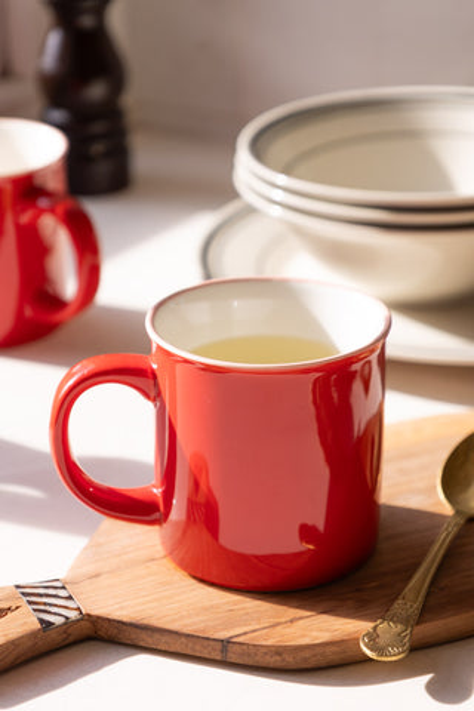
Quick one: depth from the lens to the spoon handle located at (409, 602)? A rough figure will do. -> 585 mm
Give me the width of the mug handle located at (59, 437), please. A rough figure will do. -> 40 mm
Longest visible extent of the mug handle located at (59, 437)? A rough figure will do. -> 58 mm
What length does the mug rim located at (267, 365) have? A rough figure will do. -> 82 mm
